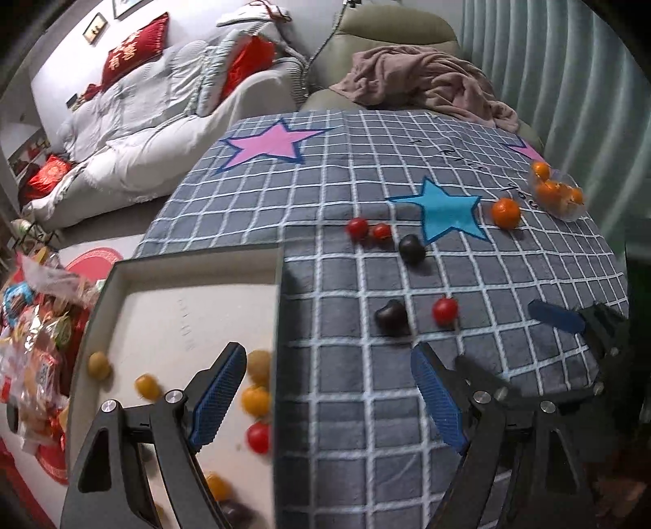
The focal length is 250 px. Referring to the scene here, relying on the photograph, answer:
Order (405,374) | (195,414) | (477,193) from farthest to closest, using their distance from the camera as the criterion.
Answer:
(477,193) > (405,374) > (195,414)

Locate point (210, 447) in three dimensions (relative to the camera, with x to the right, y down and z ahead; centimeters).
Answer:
(-8.6, 12.2, 13.7)

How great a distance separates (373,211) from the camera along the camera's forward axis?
25.9 cm

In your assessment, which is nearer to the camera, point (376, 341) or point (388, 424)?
point (388, 424)

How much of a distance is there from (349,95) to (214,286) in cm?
81.8

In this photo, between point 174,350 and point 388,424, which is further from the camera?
point 174,350

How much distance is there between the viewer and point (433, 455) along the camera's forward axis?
5.16 inches

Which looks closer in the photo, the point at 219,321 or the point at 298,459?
the point at 298,459

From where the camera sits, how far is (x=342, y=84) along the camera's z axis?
727 mm

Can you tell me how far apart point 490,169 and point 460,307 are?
29.4 centimetres

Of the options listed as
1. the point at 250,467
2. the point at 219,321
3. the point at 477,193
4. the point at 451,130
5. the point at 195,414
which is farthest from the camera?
the point at 451,130

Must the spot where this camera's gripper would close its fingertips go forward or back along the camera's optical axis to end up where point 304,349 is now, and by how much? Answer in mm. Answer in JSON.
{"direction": "forward", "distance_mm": 54}

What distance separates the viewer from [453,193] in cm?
29.0

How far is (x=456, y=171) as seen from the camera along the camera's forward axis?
12.56 inches

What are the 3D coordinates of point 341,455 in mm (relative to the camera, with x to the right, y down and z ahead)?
(9, 118, 138)

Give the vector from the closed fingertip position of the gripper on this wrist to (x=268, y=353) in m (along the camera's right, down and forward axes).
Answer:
(-0.041, 0.017, 0.035)

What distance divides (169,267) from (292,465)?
0.209 metres

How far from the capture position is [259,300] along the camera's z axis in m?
0.210

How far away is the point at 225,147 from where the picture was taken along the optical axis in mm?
411

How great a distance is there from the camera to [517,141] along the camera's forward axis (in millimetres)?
422

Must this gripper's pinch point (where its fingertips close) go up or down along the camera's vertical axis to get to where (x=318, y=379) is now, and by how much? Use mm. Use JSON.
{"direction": "down", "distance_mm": 38}

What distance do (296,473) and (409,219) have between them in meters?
0.257

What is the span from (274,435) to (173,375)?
0.359 ft

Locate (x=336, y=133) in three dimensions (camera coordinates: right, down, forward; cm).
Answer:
(1.5, -26.7, 40.9)

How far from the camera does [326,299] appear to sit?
210 millimetres

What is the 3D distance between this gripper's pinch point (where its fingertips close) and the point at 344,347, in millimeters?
58

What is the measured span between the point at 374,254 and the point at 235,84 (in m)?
1.046
